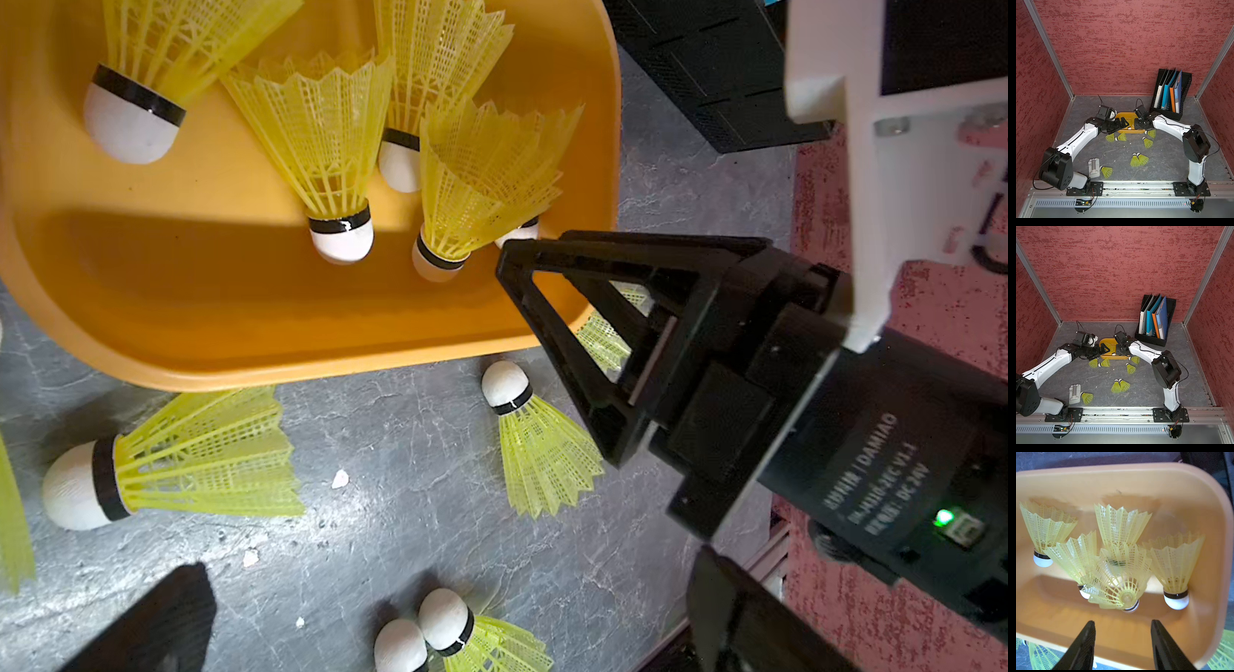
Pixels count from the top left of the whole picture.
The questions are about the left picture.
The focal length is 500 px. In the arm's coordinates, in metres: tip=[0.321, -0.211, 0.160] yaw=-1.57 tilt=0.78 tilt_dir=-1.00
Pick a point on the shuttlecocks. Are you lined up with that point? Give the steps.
Shuttlecocks: at (177, 455)
Going straight down, the gripper lands at: (275, 449)
Error right in the image ≈ -0.025 m
Error up in the image ≈ -0.002 m
Image right, in the arm's axes = (cos(yaw), sin(yaw)) = (cos(-1.57), sin(-1.57)) = (0.001, -1.000)
Image up, in the arm's axes = (-sin(yaw), cos(yaw)) = (1.000, 0.001)
Move = error right × image right + error up × image up = -0.025 × (0.001, -1.000) + (-0.002) × (1.000, 0.001) = (-0.002, 0.025) m
Goal = tip + move = (0.321, -0.211) + (-0.002, 0.025) = (0.319, -0.186) m
Distance to move = √((-0.002)² + 0.025²) = 0.025 m
Lined up (within 0.02 m)? 0.025 ≥ 0.02, so no
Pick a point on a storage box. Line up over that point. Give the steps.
Storage box: at (1, 183)
Going straight down, the gripper lands at: (275, 449)
Error right in the image ≈ -0.063 m
Error up in the image ≈ 0.074 m
Image right, in the arm's axes = (cos(yaw), sin(yaw)) = (cos(-1.57), sin(-1.57)) = (0.001, -1.000)
Image up, in the arm's axes = (-sin(yaw), cos(yaw)) = (1.000, 0.001)
Move = error right × image right + error up × image up = -0.063 × (0.001, -1.000) + 0.074 × (1.000, 0.001) = (0.074, 0.063) m
Goal = tip + move = (0.321, -0.211) + (0.074, 0.063) = (0.395, -0.148) m
Distance to move = √(0.074² + 0.063²) = 0.097 m
Already lined up (within 0.02 m)? 0.097 ≥ 0.02, so no
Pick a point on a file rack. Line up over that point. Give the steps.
File rack: at (694, 37)
Going straight down, the gripper lands at: (275, 449)
Error right in the image ≈ 0.290 m
Error up in the image ≈ 0.198 m
Image right, in the arm's axes = (cos(yaw), sin(yaw)) = (cos(-1.57), sin(-1.57)) = (0.001, -1.000)
Image up, in the arm's axes = (-sin(yaw), cos(yaw)) = (1.000, 0.001)
Move = error right × image right + error up × image up = 0.290 × (0.001, -1.000) + 0.198 × (1.000, 0.001) = (0.198, -0.290) m
Goal = tip + move = (0.321, -0.211) + (0.198, -0.290) = (0.519, -0.501) m
Distance to move = √(0.198² + (-0.290)²) = 0.351 m
Already lined up (within 0.02 m)? 0.351 ≥ 0.02, so no
